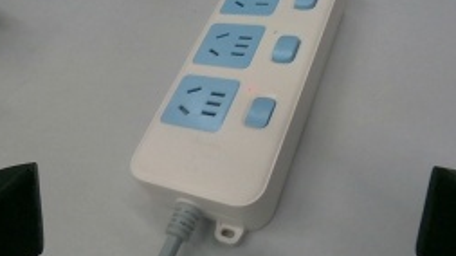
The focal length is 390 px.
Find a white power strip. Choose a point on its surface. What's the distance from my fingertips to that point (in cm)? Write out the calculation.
Where the fingertips would meet: pixel (219, 176), depth ≈ 11.2 cm
White power strip: pixel (213, 152), depth ≈ 18.2 cm
Forward = object depth - fingertip depth = 18.2 - 11.2 = 7.0 cm
Right of the fingertips ≈ 0.3 cm
Down from the fingertips ≈ -0.6 cm
Straight-line distance = √(forward² + right² + down²) = √(7.0² + 0.3² + (-0.6)²) = 7.0 cm
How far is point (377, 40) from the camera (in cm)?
22.6
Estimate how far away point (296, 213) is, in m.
0.184
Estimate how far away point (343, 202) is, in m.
0.180
